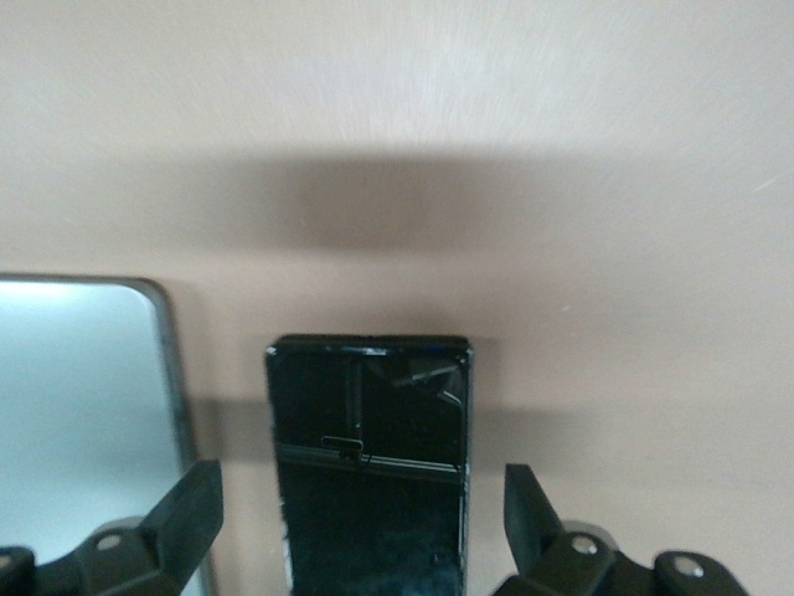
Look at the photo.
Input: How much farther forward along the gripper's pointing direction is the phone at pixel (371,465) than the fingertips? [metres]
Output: Looks like 0.007 m.
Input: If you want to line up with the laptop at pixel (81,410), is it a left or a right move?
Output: Should be left.
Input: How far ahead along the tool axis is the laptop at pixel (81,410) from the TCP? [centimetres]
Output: Approx. 1.3 cm.
